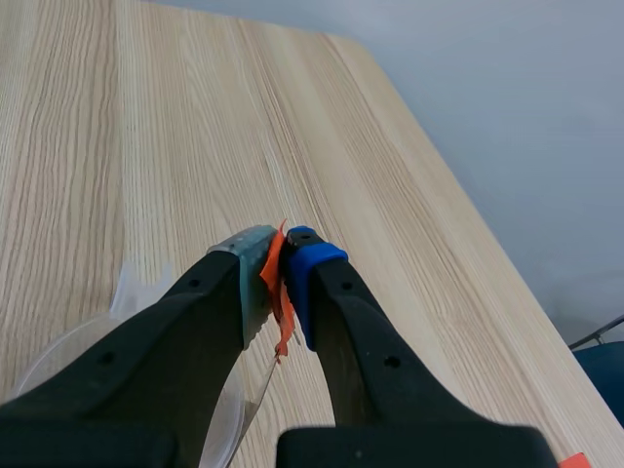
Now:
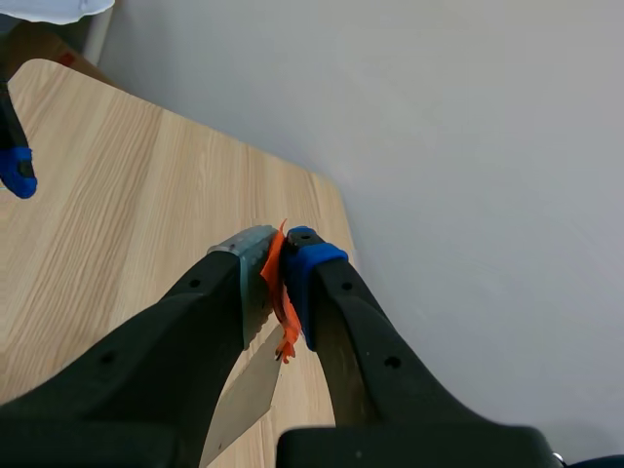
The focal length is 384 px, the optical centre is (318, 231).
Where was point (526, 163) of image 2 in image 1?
out of view
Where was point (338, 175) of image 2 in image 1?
[361, 29]
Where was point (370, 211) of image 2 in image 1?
[413, 62]
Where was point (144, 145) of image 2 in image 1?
[103, 44]
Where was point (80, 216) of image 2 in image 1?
[43, 146]
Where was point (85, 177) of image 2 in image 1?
[34, 98]
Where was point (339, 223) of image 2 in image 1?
[381, 84]
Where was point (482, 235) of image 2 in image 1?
[570, 43]
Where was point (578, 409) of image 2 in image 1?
out of view
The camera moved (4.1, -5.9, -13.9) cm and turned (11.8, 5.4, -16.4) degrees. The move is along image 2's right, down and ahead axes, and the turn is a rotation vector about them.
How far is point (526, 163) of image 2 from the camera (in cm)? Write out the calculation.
In image 1: out of view, so can't triangulate
Depth: about 70.2 cm
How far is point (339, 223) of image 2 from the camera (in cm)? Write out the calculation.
In image 1: (381, 84)
Lens distortion: small
Corrected for the turn = (381, 84) rotated by (-11.8, -5.4, 16.4) degrees = (368, 186)
Disparity in y = 186 - 223 = -37 px
Pixels from centre = 186 - 231 = -45 px
Depth = (focal length * move down - pixels from centre * move ahead) / disparity = (384 * (-5.9) - (-45) * (-13.9)) / (-37) = (-2265.6 - 625.5) / (-37) = -2891.1 / (-37) = 78.1 cm
